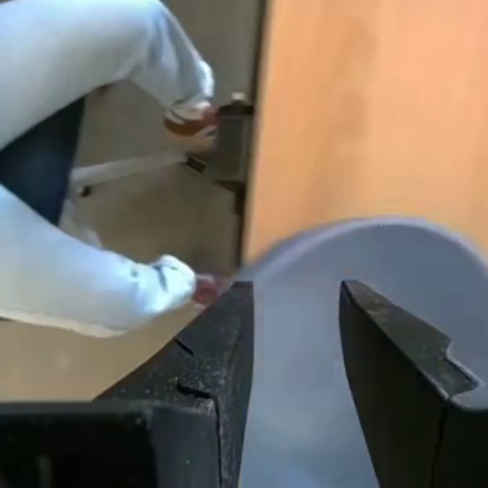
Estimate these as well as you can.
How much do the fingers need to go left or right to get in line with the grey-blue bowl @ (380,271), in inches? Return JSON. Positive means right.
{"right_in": 1.4}

